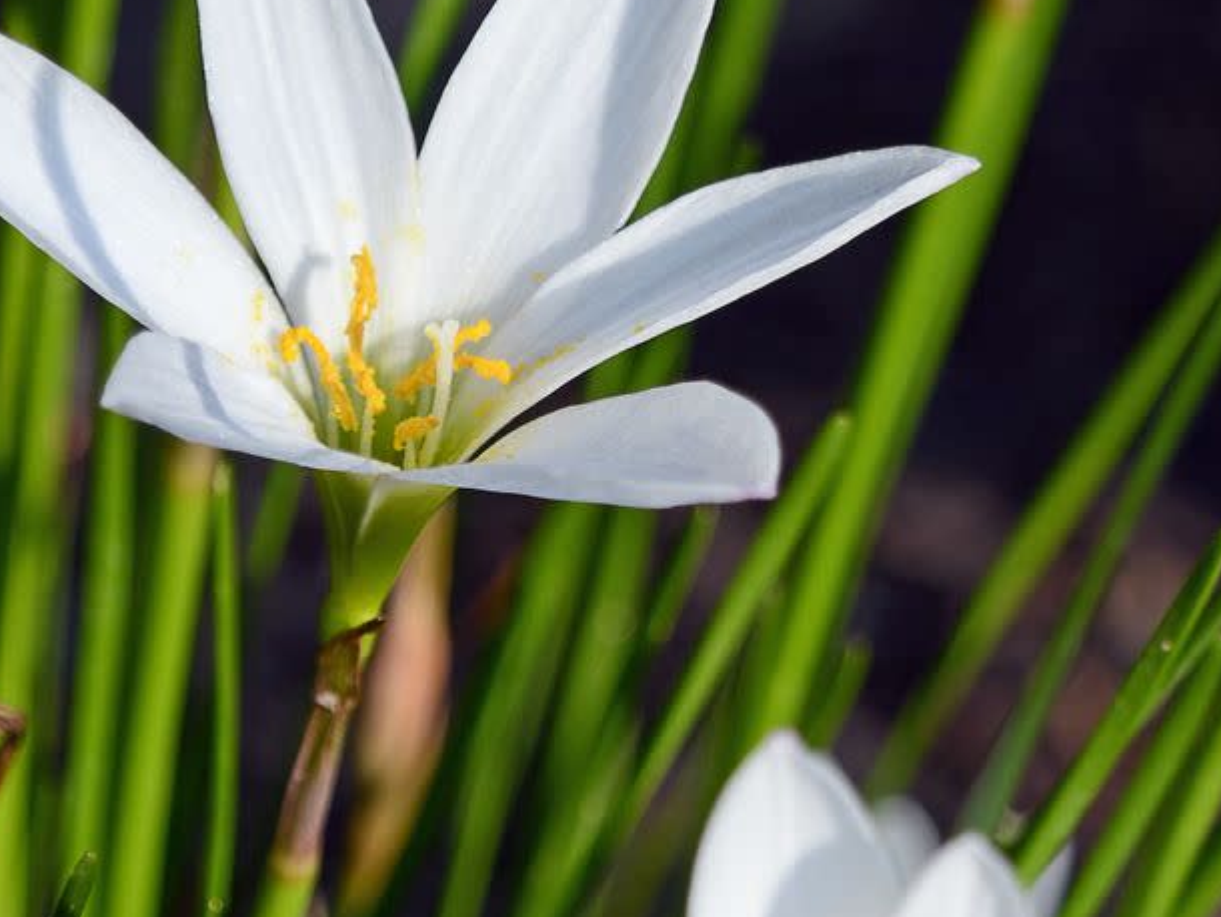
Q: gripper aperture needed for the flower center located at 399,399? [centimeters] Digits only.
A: 1.2
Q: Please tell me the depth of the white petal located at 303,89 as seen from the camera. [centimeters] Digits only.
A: 22.5
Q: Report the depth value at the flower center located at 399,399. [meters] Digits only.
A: 0.235
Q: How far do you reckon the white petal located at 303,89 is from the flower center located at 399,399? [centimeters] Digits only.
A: 1.9
